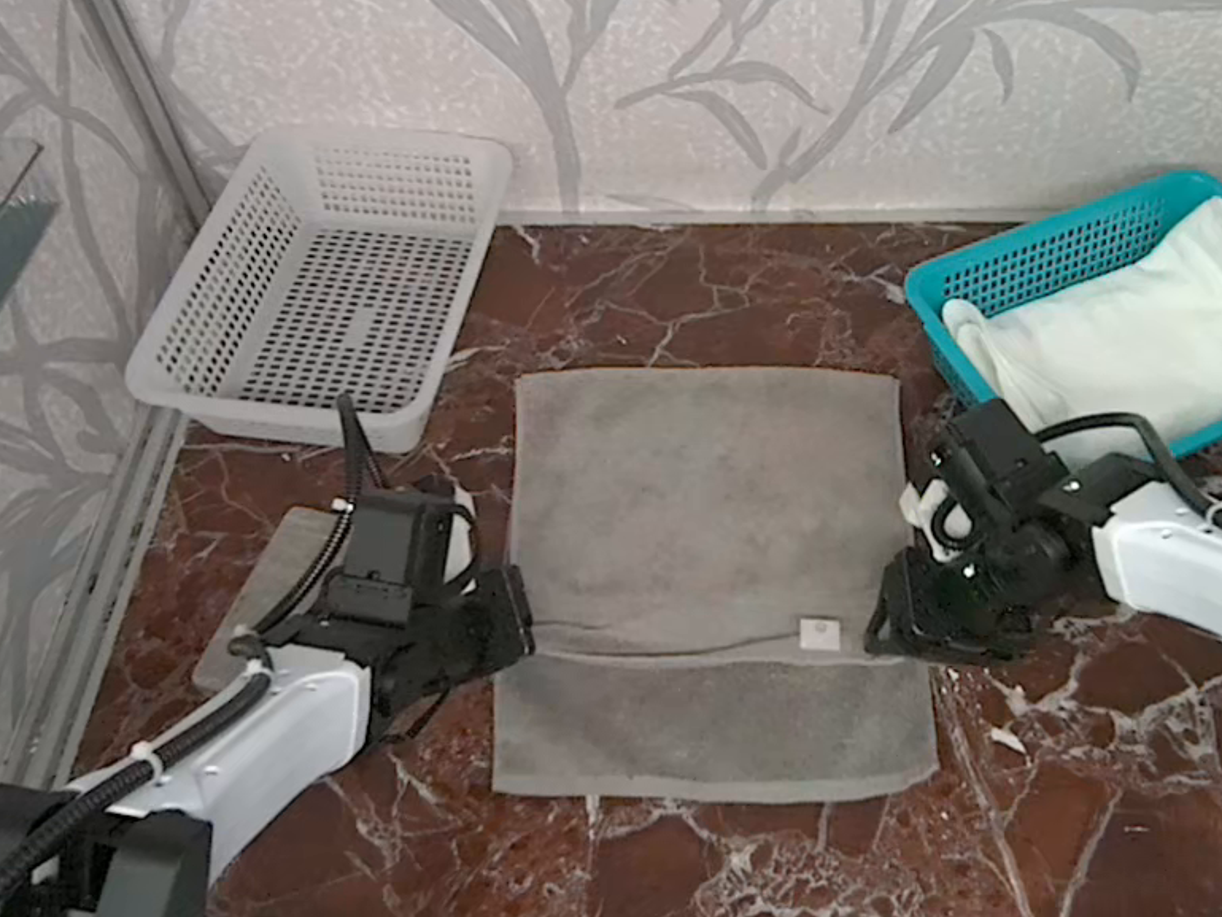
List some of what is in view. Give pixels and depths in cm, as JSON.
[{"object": "grey folded towel", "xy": [698, 549], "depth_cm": 98.5}, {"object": "grey plastic basket", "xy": [336, 270], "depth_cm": 120.4}, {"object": "teal plastic basket", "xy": [1071, 245], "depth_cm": 112.9}]
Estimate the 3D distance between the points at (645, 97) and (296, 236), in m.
0.393
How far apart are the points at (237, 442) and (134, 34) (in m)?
0.391
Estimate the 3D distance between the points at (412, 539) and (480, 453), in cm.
33.7
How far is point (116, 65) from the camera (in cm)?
108.6
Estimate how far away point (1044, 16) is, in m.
1.105
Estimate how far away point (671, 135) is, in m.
1.212
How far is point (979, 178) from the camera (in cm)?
126.5
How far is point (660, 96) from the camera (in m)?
1.178
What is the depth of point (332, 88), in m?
1.159
